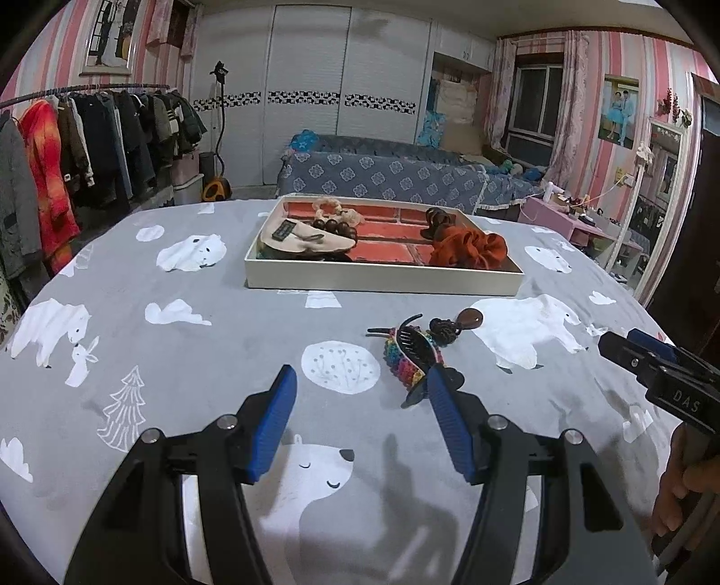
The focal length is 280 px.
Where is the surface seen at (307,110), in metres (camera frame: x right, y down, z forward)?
(-0.664, -2.297, 2.830)

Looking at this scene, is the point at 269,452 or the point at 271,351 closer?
the point at 269,452

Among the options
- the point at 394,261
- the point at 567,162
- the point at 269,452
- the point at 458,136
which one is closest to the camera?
the point at 269,452

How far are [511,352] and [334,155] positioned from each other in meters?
1.48

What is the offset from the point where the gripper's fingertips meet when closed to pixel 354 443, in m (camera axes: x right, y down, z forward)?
(-0.004, 0.061, 0.031)

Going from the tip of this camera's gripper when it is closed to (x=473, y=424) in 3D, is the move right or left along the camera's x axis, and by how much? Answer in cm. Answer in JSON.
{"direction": "right", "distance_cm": 3.5}

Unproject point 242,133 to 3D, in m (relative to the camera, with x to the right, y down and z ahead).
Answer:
(-1.490, -2.033, 2.824)

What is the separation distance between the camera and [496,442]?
2.55 inches

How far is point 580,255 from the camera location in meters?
0.48

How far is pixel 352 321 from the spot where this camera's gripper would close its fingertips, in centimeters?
13.3

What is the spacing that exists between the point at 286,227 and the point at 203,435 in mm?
290

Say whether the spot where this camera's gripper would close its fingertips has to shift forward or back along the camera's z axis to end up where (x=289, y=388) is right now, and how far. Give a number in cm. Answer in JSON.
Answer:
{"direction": "back", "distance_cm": 2.4}

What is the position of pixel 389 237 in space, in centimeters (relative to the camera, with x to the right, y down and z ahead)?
(4.4, -9.0, 42.7)

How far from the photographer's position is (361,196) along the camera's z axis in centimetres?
158.5

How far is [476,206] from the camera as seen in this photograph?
1728 mm

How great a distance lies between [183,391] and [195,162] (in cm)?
315.8

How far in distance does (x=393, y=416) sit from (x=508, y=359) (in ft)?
0.43

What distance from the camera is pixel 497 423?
7.1cm

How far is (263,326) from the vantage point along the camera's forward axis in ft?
0.80

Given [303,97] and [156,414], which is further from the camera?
[303,97]

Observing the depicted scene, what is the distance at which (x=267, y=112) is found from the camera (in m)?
2.74

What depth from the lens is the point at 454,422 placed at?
0.08m

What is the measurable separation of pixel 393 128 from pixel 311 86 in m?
1.20

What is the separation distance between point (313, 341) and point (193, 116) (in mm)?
2690

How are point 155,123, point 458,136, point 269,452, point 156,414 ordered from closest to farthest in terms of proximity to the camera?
point 269,452 < point 156,414 < point 155,123 < point 458,136

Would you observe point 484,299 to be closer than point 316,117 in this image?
Yes

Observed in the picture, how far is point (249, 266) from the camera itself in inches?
10.84
